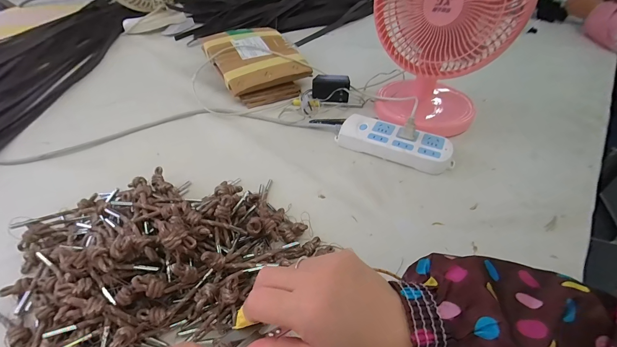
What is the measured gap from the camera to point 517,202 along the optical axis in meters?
0.42

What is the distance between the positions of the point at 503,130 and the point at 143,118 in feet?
2.30

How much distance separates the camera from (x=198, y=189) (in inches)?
17.06

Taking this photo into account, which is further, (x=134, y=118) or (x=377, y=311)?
(x=134, y=118)

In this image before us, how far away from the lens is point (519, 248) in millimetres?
364

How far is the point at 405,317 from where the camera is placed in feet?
0.65

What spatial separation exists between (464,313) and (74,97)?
754mm

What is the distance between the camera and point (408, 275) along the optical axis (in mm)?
263

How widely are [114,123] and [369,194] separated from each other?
19.56 inches

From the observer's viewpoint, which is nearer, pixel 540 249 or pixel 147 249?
pixel 147 249

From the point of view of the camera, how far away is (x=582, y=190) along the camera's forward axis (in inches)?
16.61

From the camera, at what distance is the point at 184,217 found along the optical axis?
0.32 m

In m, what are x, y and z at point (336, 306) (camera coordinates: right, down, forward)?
(0.017, 0.083, 0.180)

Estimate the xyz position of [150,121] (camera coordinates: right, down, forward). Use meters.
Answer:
(-0.308, -0.102, 0.562)

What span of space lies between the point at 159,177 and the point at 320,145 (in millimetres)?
263

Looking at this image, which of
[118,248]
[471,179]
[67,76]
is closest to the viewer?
[118,248]

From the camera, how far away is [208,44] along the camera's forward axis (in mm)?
672

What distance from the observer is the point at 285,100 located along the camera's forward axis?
62.2 centimetres

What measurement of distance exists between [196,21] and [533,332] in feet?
3.57

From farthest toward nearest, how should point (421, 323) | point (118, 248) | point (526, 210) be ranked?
point (526, 210) > point (118, 248) > point (421, 323)

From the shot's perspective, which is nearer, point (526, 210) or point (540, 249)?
point (540, 249)

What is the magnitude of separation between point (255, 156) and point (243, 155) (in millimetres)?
20

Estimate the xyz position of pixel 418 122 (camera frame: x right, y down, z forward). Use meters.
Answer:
(0.230, -0.108, 0.607)
